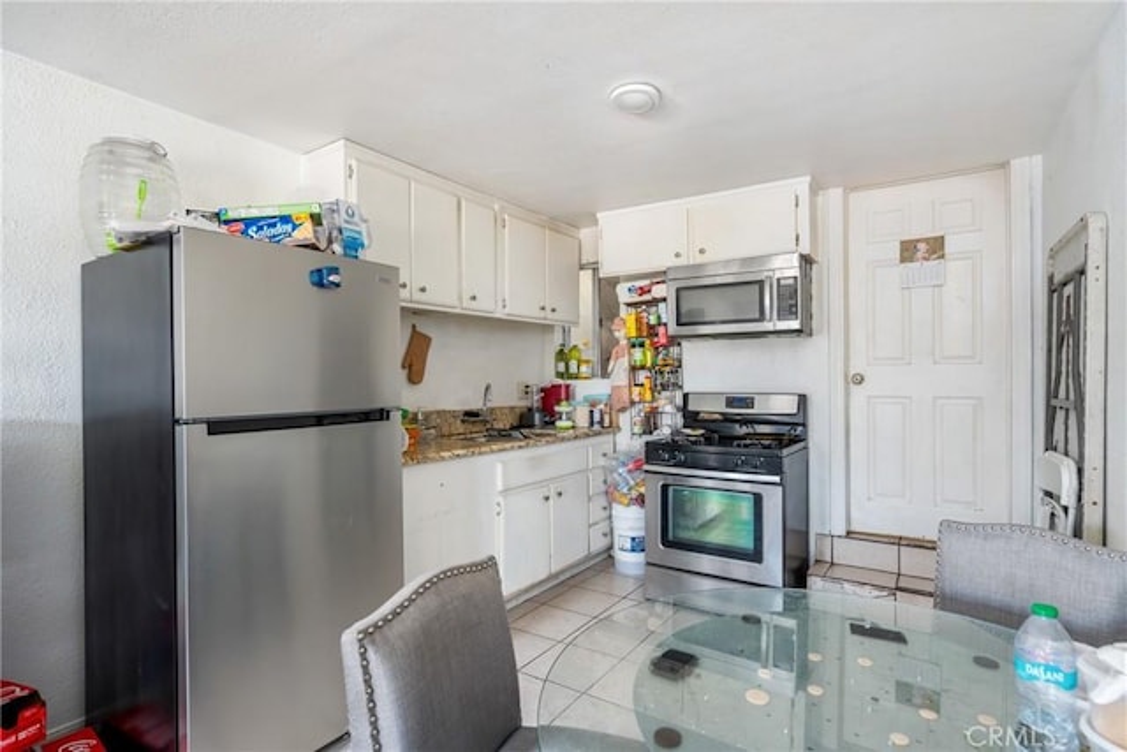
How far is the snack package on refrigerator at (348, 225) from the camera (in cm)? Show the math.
Opposite edges: (345, 200), (345, 257)
True size ≈ 20.7 cm
Size in pixels = 257 - 200 = 57 px
Focal length ≈ 570 px
Depth = focal length · true size / size in pixels = 570 · 20.7 / 57 = 207.0 cm
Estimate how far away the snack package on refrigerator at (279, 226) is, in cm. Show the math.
Opposite edges: (218, 226), (325, 226)
True size ≈ 35.7 cm
Size in pixels = 325 - 218 = 107 px
Depth = focal length · true size / size in pixels = 570 · 35.7 / 107 = 190.2 cm
